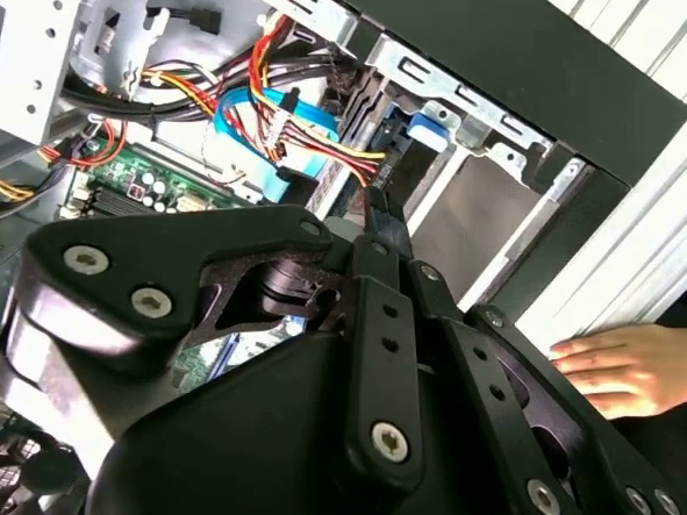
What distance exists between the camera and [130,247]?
79 mm

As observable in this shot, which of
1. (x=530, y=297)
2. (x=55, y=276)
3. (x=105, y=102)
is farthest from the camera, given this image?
(x=105, y=102)

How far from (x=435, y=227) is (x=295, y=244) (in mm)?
246

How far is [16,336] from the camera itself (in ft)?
0.235

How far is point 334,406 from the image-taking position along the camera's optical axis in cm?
7.6

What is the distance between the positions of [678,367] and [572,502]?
0.442 meters

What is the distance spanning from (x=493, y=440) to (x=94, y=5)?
284 mm

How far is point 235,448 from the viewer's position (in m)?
0.062

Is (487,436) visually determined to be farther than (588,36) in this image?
No

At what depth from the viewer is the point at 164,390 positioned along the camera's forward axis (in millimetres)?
73

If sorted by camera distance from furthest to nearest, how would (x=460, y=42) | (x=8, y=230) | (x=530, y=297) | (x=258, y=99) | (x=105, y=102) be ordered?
1. (x=8, y=230)
2. (x=105, y=102)
3. (x=530, y=297)
4. (x=258, y=99)
5. (x=460, y=42)

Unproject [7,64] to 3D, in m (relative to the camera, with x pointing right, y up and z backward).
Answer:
(-0.121, 0.070, -0.164)

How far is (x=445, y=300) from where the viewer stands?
0.121 metres

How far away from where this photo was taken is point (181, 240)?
0.285 ft

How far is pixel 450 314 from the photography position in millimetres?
114

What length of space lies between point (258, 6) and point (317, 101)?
0.072m

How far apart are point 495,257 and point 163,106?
0.212 metres

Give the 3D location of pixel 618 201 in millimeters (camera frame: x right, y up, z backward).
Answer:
(114, 23, -188)

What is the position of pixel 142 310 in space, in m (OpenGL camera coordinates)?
(-0.030, -0.008, -0.069)

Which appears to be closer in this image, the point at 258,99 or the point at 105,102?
the point at 258,99

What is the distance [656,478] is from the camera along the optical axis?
8.9cm

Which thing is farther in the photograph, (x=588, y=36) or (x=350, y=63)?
(x=350, y=63)

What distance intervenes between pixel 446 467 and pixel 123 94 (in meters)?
0.273
